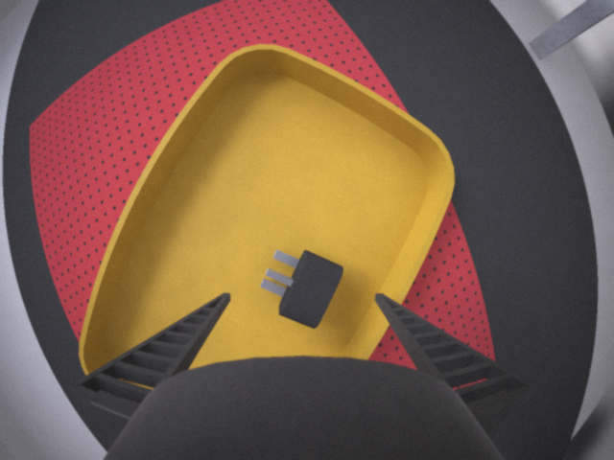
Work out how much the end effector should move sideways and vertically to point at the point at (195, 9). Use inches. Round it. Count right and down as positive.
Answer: [-5, -10]
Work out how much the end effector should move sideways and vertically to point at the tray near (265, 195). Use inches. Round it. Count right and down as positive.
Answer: [-1, -2]
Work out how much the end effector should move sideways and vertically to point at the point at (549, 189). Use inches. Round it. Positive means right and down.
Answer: [12, -3]
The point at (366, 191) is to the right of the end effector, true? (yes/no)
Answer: Yes
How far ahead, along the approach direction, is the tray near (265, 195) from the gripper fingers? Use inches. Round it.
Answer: 2
